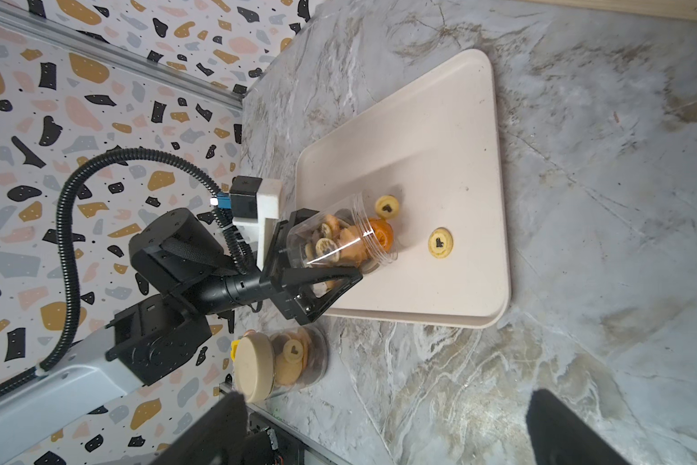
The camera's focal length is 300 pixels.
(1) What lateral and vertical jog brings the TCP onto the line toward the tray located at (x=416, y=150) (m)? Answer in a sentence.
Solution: Lining the jaws up with the tray requires a translation of 0.031 m right and 0.008 m up.
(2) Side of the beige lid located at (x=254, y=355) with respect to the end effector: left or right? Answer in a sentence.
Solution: With respect to the fingers, the beige lid located at (x=254, y=355) is located on the left.
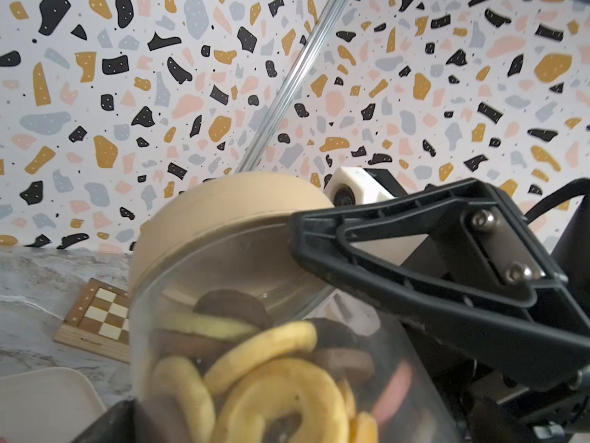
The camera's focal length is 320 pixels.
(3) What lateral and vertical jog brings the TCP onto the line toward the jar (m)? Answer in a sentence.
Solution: Lining the jaws up with the jar requires a translation of 0.017 m left and 0.029 m up.
